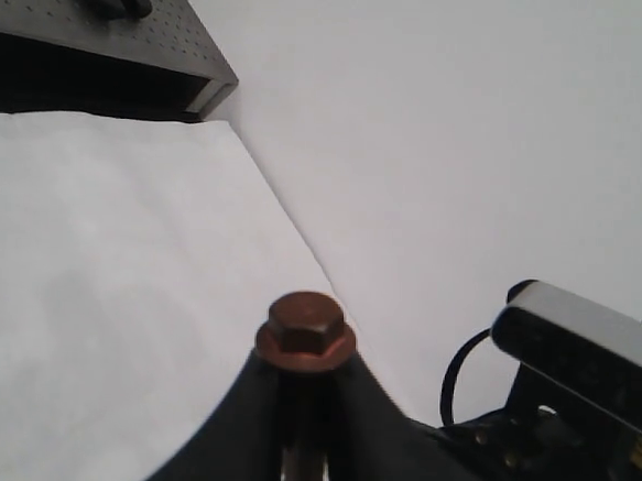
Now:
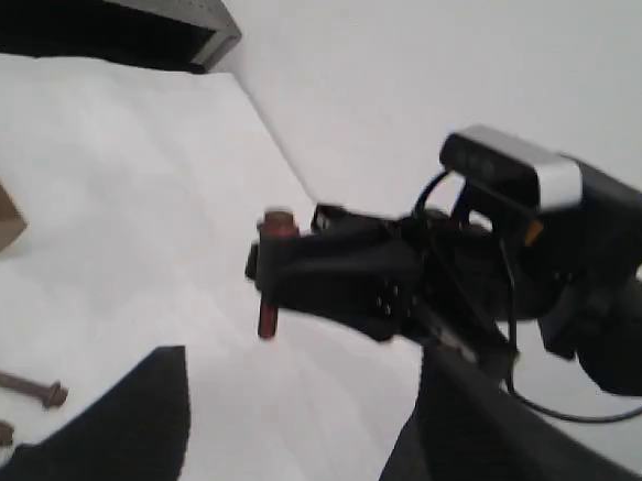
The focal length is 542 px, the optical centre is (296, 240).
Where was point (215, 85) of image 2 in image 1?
[210, 135]
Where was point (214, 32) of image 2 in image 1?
[209, 80]
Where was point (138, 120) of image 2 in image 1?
[123, 177]
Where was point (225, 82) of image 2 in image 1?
[221, 131]
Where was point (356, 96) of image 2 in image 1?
[359, 145]
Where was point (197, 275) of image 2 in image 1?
[183, 349]
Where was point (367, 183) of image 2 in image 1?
[372, 236]
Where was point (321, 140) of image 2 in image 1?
[322, 190]
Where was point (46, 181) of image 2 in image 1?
[11, 251]
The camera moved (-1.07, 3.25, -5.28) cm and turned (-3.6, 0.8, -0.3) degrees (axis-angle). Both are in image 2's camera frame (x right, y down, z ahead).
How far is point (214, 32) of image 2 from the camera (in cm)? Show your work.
Same point in image 1: (209, 80)
Lens distortion: small
Without the rotation = (209, 80) rotated by (3.6, -0.8, 0.3) degrees = (200, 41)
Parallax in x = 200 − 214 = -14 px
Pixels from centre = 200 − 296 = -96 px
Depth = (focal length × move right − pixels from centre × move ahead) / parallax = (542 × (-1.07) − (-96) × (-5.28)) / (-14) = (-579.94 − 506.88) / (-14) = -1086.82 / (-14) = 77.6 cm
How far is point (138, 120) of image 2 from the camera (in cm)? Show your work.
Same point in image 1: (123, 177)
Lens distortion: small
Without the rotation = (123, 177) rotated by (3.6, -0.8, 0.3) degrees = (113, 141)
Parallax in x = 113 − 138 = -25 px
Pixels from centre = 113 − 296 = -183 px
Depth = (focal length × move right − pixels from centre × move ahead) / parallax = (542 × (-1.07) − (-183) × (-5.28)) / (-25) = (-579.94 − 966.24) / (-25) = -1546.18 / (-25) = 61.8 cm
